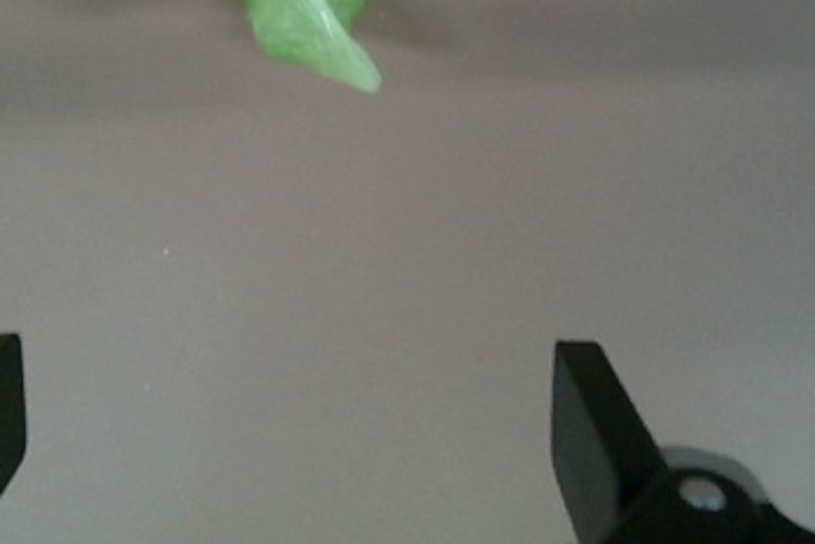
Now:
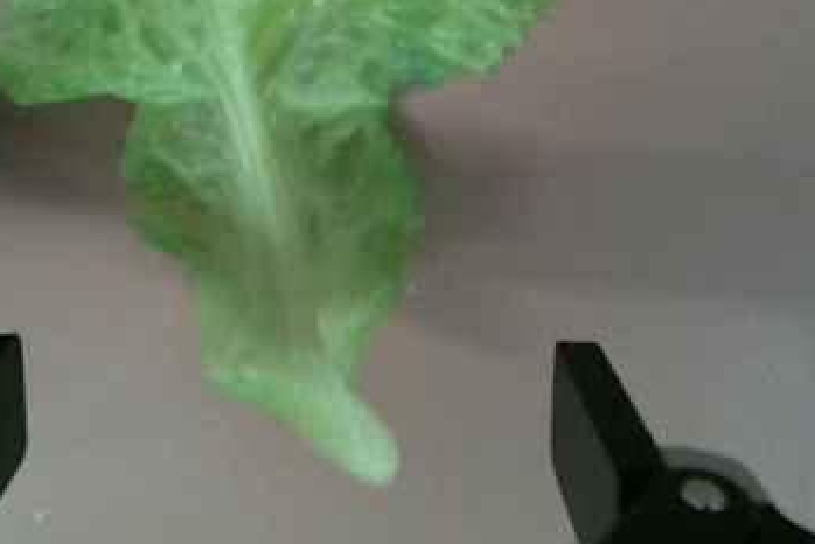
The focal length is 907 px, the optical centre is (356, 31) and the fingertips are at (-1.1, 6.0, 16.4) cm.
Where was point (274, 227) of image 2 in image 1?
out of view
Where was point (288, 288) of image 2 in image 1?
out of view
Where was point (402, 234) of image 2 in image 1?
out of view
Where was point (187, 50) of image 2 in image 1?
out of view
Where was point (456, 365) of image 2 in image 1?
[416, 65]
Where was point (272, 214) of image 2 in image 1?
out of view
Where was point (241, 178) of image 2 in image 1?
out of view
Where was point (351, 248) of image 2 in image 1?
out of view
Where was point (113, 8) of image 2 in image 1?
out of view
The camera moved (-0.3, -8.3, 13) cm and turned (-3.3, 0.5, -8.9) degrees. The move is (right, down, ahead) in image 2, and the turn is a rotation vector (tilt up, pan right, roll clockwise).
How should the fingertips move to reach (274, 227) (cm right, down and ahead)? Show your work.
Match in image 1: out of view, so can't triangulate
Depth by eye ≈ 16.2 cm
Right of the camera = (x - centre x) × depth / focal length = (274 - 356) × 16.2 / 907 = -1.5 cm
Down from the camera = (y - centre y) × depth / focal length = (227 - 31) × 16.2 / 907 = 3.5 cm
From the fingertips = (right, down, depth) - fingertips = (-1.5, 3.5, 16.2) - (-1.1, 6.0, 16.4) = (-0.4, -2.5, -0.2) cm
Between the fingers? no
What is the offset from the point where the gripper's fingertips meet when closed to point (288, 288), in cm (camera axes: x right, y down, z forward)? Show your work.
Match in image 1: out of view, so can't triangulate
Depth by eye ≈ 16.5 cm
Right of the camera = (x - centre x) × depth / focal length = (288 - 356) × 16.5 / 907 = -1.2 cm
Down from the camera = (y - centre y) × depth / focal length = (288 - 31) × 16.5 / 907 = 4.7 cm
From the fingertips = (right, down, depth) - fingertips = (-1.2, 4.7, 16.5) - (-1.1, 6.0, 16.4) = (-0.1, -1.3, 0.1) cm
Between the fingers? maybe
